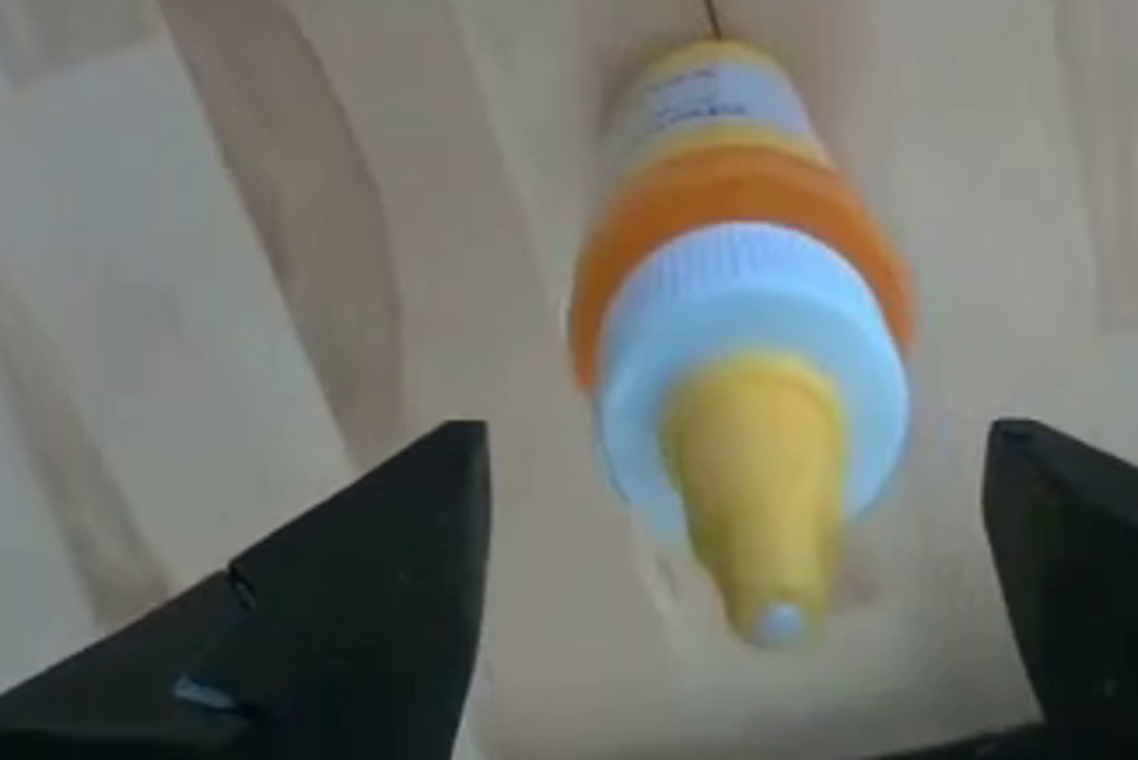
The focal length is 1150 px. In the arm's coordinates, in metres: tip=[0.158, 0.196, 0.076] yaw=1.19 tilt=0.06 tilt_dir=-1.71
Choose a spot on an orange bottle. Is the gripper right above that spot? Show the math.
Orange bottle: at (726, 348)
Where the gripper would land: (755, 214)
Gap right in the image ≈ -0.004 m
Gap up in the image ≈ 0.019 m, ignoring height (the point only appears below the landing spot because of the viewpoint)
Image right, in the arm's axes = (cos(yaw), sin(yaw)) = (cos(1.19), sin(1.19)) = (0.372, 0.928)
Image up, in the arm's axes = (-sin(yaw), cos(yaw)) = (-0.928, 0.372)
Move = gap right * image right + gap up * image up = -0.004 * (0.372, 0.928) + 0.019 * (-0.928, 0.372) = (-0.019, 0.003) m
Goal = tip + move = (0.158, 0.196) + (-0.019, 0.003) = (0.139, 0.199) m
Length of the move = sqrt((-0.019)^2 + 0.003^2) = 0.019 m
Lined up (within 0.02 m)? 0.019 < 0.02, so yes
